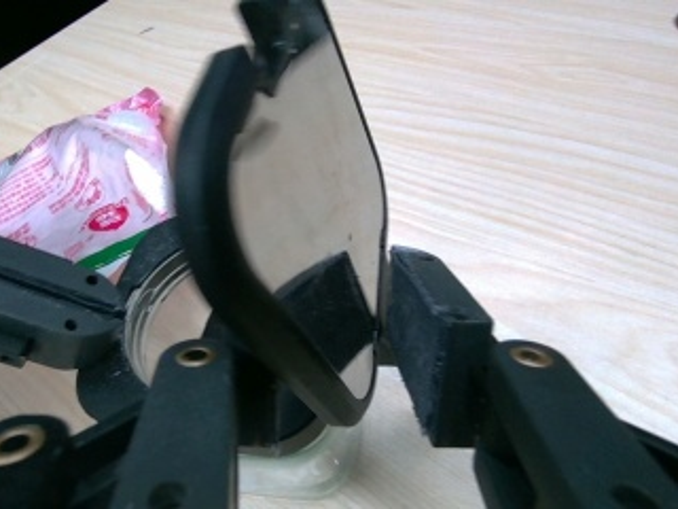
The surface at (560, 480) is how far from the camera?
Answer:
about 0.052m
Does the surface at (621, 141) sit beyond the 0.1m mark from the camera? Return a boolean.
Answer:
true
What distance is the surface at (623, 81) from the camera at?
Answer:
about 0.301m
